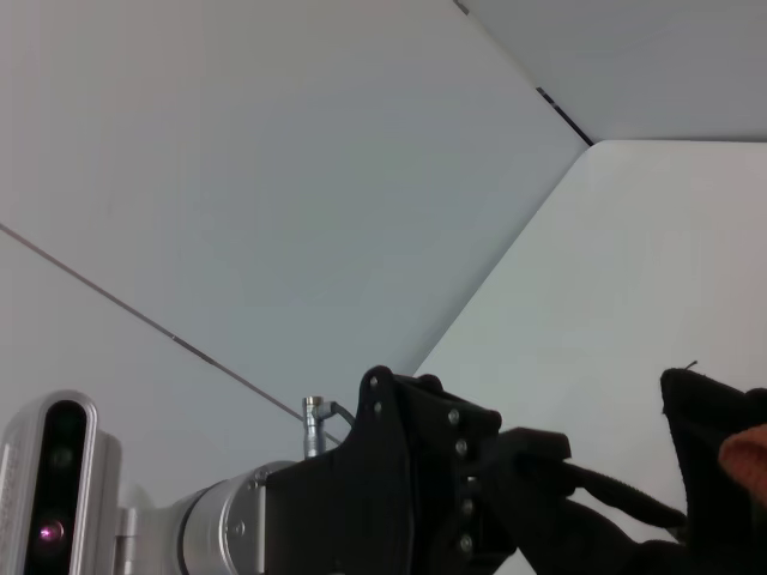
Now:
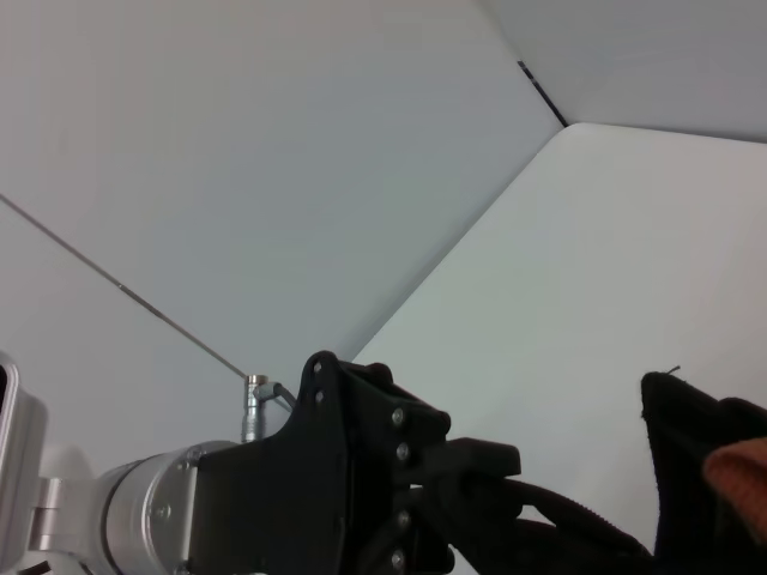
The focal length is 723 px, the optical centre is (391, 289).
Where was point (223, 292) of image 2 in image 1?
[270, 335]
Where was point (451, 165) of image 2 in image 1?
[480, 194]
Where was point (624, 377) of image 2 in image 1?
hidden
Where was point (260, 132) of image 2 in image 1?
[293, 179]
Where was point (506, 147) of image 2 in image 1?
[533, 171]
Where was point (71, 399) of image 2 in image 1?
[134, 449]
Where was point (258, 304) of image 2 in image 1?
[304, 344]
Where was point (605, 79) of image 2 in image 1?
[623, 95]
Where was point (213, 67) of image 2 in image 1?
[245, 124]
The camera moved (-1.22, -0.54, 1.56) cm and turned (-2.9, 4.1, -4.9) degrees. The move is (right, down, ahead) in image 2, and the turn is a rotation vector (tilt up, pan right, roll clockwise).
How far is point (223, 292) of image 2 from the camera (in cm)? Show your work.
Match in image 1: (270, 335)
Lens distortion: small
Without the rotation = (270, 335) rotated by (2.9, -4.1, 4.9) degrees = (214, 286)
Parallax in x = 214 − 223 = -9 px, too small to triangulate
Estimated depth ≈ 67.1 cm
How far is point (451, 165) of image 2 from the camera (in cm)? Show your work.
Match in image 1: (480, 194)
Lens distortion: small
Without the rotation = (480, 194) rotated by (2.9, -4.1, 4.9) degrees = (438, 163)
Parallax in x = 438 − 451 = -13 px
Pixels from centre = 438 − 391 = 47 px
Depth = (focal length × move right − pixels from centre × move ahead) ÷ parallax = (723 × (-1.22) − 47 × 1.56) ÷ (-13) = (-882.06 − 73.32) ÷ (-13) = -955.38 ÷ (-13) = 73.5 cm
